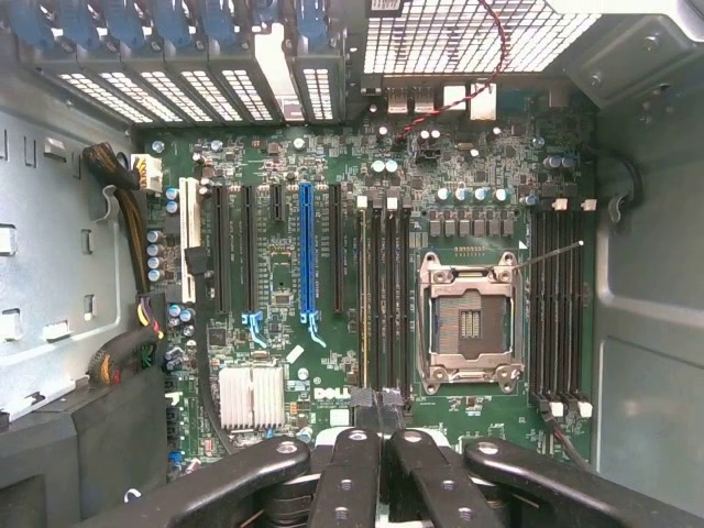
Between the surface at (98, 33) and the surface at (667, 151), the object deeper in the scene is the surface at (667, 151).
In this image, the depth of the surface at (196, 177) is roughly 31.0 cm.
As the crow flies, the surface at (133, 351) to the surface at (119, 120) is 15.1 cm.
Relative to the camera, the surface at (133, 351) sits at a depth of 25.2 cm.
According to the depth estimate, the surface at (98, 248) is 26.5 cm from the camera.
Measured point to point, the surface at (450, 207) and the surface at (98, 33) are 22.8 cm apart.
